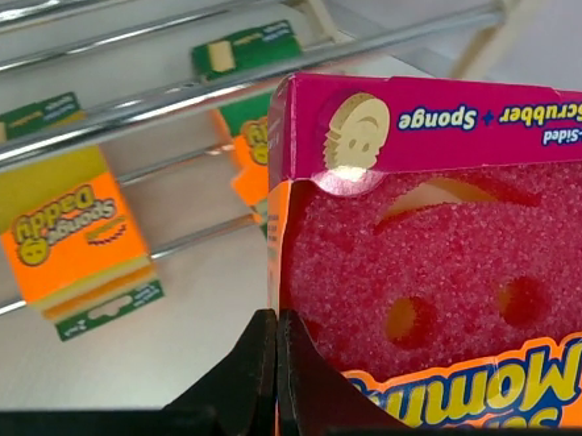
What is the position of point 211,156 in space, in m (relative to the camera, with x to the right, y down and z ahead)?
(-0.060, -0.046, 0.388)

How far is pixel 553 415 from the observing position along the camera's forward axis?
0.152 metres

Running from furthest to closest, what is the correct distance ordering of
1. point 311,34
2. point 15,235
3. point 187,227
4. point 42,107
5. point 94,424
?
point 311,34 > point 187,227 > point 42,107 > point 15,235 > point 94,424

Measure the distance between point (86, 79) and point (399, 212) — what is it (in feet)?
1.077

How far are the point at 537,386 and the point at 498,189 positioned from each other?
0.061 m

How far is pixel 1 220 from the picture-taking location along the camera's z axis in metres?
0.282

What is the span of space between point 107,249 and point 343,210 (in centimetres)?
19.0

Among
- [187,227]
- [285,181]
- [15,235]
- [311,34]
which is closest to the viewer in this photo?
[285,181]

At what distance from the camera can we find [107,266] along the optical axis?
27.9cm

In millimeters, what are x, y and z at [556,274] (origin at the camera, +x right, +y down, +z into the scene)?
(78, 17, 151)

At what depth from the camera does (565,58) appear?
41.2 cm

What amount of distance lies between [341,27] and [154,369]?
0.315 m

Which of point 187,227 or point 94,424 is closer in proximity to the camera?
point 94,424

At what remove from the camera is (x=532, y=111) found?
0.141 meters

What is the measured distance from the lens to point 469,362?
0.146 m

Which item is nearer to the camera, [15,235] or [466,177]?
[466,177]

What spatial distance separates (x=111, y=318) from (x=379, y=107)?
24.9 cm

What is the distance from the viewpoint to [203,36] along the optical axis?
41.6 cm

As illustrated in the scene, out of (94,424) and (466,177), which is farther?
(466,177)

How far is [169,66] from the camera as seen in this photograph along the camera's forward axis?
40.3 cm

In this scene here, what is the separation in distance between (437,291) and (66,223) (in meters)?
0.219

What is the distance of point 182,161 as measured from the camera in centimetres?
38.2

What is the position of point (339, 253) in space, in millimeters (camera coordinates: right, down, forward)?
(12, 9, 134)
